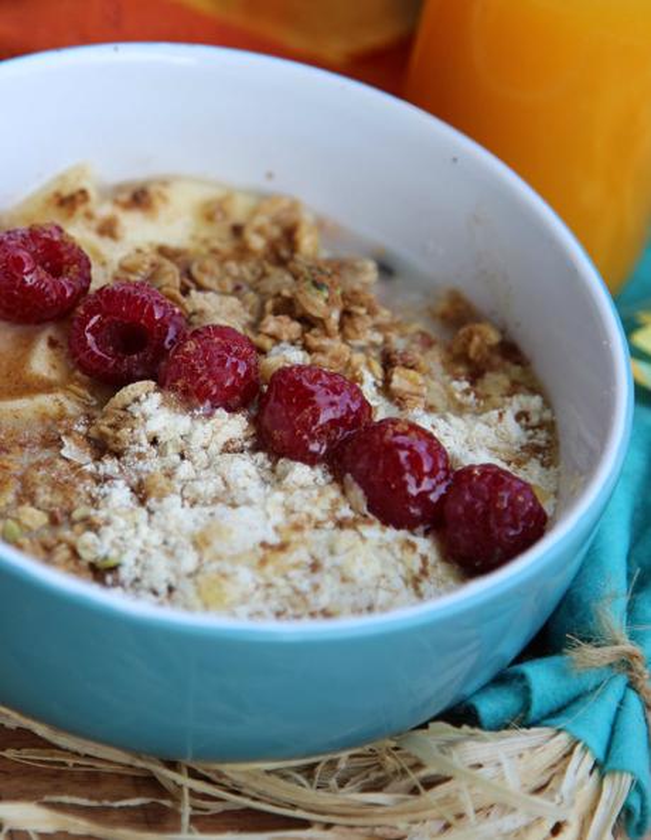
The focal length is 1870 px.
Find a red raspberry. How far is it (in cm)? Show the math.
Pixel: (123, 333)
Edge pixels: (71, 355), (179, 310)
Apparent size = √((179 - 71)² + (355 - 310)²) = 117 px
Physical size ≈ 2.1 cm
Distance = focal length × physical size / apparent size = 1870 × 2.1 / 117 = 33.6 cm
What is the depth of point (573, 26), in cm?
38.8
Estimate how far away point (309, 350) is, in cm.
35.1
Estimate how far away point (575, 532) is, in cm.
30.0
